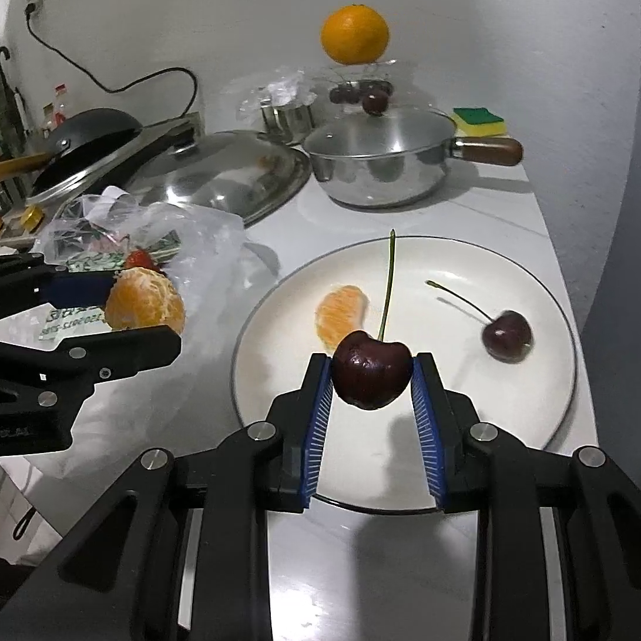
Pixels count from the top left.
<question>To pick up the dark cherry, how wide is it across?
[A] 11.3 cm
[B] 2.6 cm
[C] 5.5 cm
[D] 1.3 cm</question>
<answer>[B] 2.6 cm</answer>
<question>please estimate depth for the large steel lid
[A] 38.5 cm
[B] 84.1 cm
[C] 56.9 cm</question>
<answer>[A] 38.5 cm</answer>
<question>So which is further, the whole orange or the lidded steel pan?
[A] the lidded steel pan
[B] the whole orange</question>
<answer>[B] the whole orange</answer>
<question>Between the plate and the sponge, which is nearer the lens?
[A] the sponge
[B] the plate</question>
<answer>[B] the plate</answer>
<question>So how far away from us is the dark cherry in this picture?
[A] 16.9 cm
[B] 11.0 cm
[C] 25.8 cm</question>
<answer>[B] 11.0 cm</answer>
